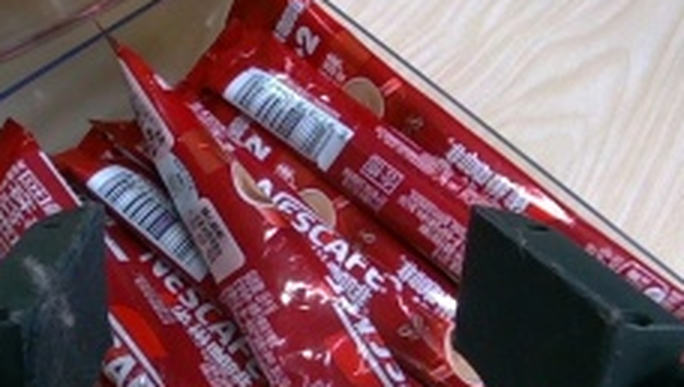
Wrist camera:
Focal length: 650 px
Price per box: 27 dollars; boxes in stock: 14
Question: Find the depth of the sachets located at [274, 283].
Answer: The sachets located at [274, 283] sits about 0.131 m away.

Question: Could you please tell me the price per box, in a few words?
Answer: 27 dollars

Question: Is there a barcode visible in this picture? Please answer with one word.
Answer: Yes

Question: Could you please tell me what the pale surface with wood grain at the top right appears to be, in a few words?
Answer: A light wooden tabletop or similar surface

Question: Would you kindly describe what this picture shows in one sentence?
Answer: Several red Nescafe sachets lie in a clear container on a light wood-grain surface, with two dark gripper fingers in the foreground.

